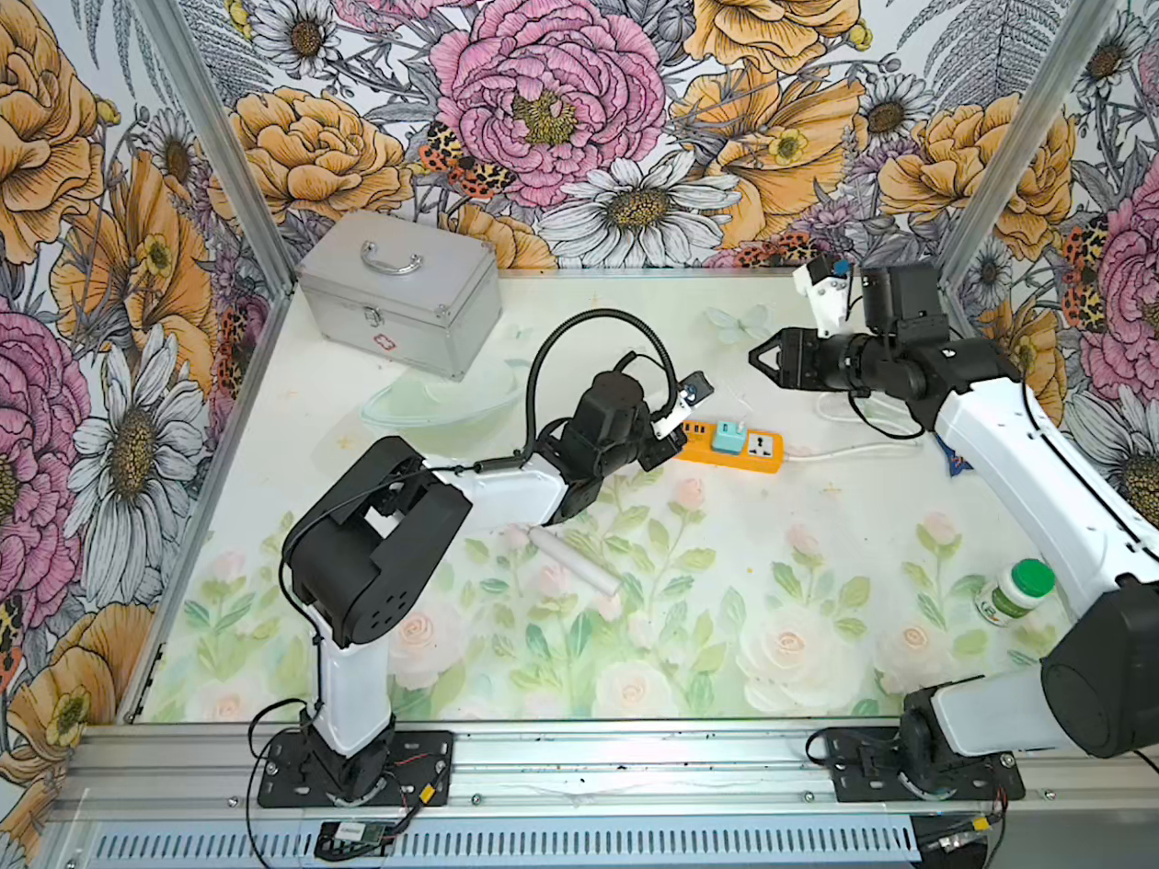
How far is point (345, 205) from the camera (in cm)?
114.8
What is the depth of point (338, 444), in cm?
102.3
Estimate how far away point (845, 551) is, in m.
0.939
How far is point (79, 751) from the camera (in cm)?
77.8
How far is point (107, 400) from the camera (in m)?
0.822
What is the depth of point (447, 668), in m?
0.824
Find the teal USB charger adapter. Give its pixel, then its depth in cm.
(730, 440), 94.5 cm
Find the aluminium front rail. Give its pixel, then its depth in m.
(540, 797), 0.742 m
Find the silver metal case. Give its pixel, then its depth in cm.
(428, 301), 99.3 cm
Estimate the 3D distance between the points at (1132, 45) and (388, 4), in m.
0.932
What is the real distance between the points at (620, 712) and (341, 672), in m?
0.369
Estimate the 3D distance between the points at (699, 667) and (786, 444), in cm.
33.2
